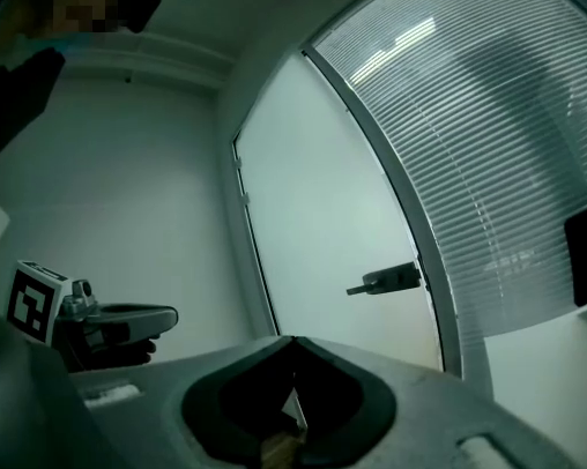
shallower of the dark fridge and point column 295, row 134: Not visible.
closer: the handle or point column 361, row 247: The handle.
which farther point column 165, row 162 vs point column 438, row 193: Point column 165, row 162.
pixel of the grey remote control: Not in view.
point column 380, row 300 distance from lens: 55.6 centimeters.
